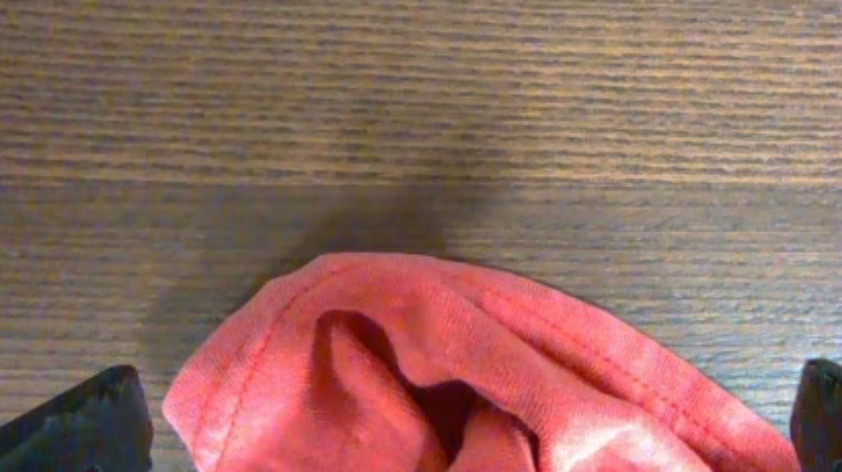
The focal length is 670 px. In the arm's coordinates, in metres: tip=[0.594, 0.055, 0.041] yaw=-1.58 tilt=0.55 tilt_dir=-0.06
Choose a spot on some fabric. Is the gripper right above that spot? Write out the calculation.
Fabric: pixel (417, 395)
Spot straight below the gripper: (467, 357)
Gap right in the picture ≈ -0.010 m
Gap up in the picture ≈ -0.008 m
Picture right, in the arm's axes = (cos(yaw), sin(yaw)) = (cos(-1.58), sin(-1.58)) = (-0.009, -1.000)
Picture up, in the arm's axes = (-sin(yaw), cos(yaw)) = (1.000, -0.009)
Move = gap right · picture right + gap up · picture up = -0.010 · (-0.009, -1.000) + (-0.008) · (1.000, -0.009) = (-0.008, 0.010) m
Goal = tip + move = (0.594, 0.055) + (-0.008, 0.010) = (0.586, 0.065) m
Distance to move = √((-0.008)² + 0.010²) = 0.013 m
Lined up (within 0.02 m)? 0.013 < 0.02, so yes
